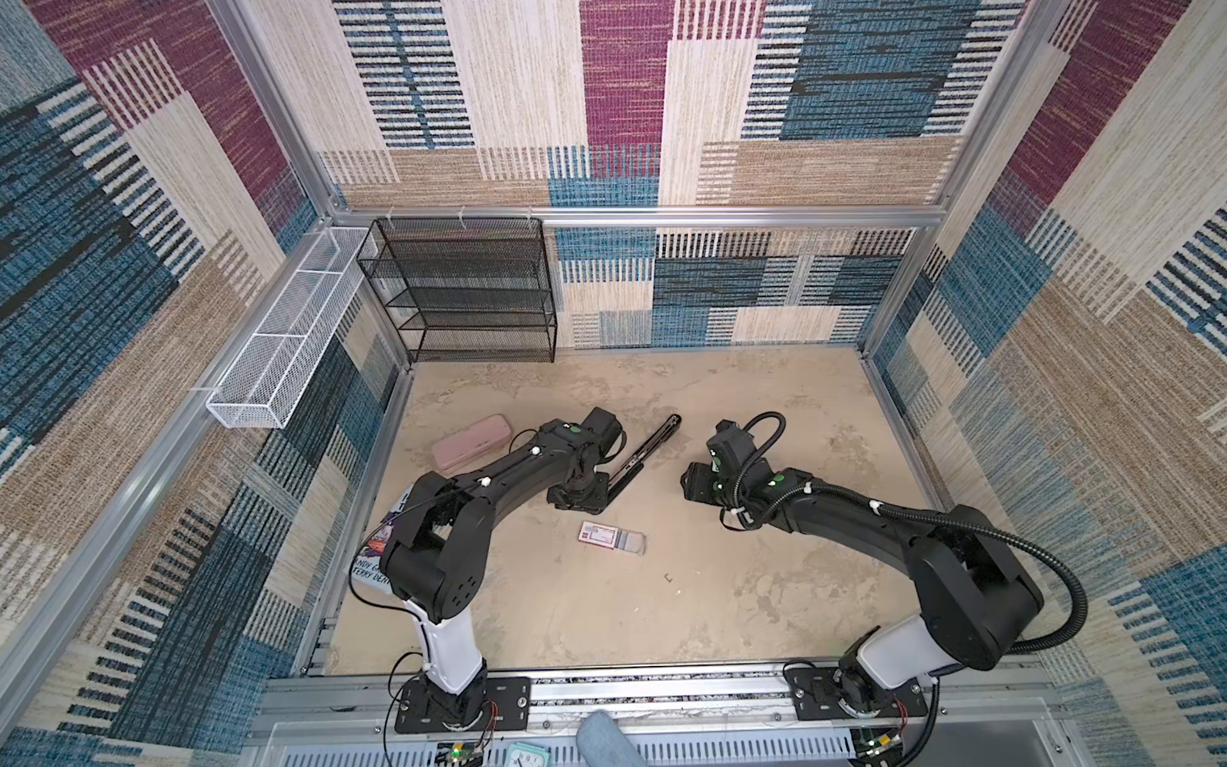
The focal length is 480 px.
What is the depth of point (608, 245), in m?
1.06
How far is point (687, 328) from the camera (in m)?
1.24
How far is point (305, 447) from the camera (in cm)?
87.5
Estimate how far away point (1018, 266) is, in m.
0.81
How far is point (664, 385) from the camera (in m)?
1.18
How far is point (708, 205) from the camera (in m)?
0.99
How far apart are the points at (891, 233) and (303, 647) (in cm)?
140.5
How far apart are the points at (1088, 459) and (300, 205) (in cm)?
134.3
